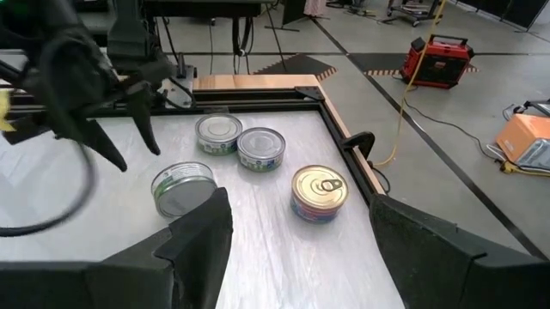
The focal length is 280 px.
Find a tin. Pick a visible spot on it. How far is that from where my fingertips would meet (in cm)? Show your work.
Where the fingertips would meet: at (305, 202), depth ~ 10.9 cm
Tin: at (260, 142), depth ~ 49.7 cm
Forward = object depth - fingertip depth = 49.7 - 10.9 = 38.8 cm
Right of the fingertips ~ -4.3 cm
Down from the fingertips ~ -4.2 cm
Straight-line distance = sqrt(forward**2 + right**2 + down**2) = sqrt(38.8**2 + (-4.3)**2 + (-4.2)**2) = 39.3 cm
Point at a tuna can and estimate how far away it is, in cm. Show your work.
Position in the image: (184, 185)
Edge pixels: (155, 201), (212, 172)
Size in the image = sqrt((212 - 155)**2 + (201 - 172)**2) = 64 px
True size ~ 7.9 cm
Distance from the camera = focal length * true size / size in the image = 280 * 7.9 / 64 = 34.6 cm
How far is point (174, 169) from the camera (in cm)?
36.2
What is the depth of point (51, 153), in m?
0.473
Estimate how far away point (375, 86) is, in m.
2.596
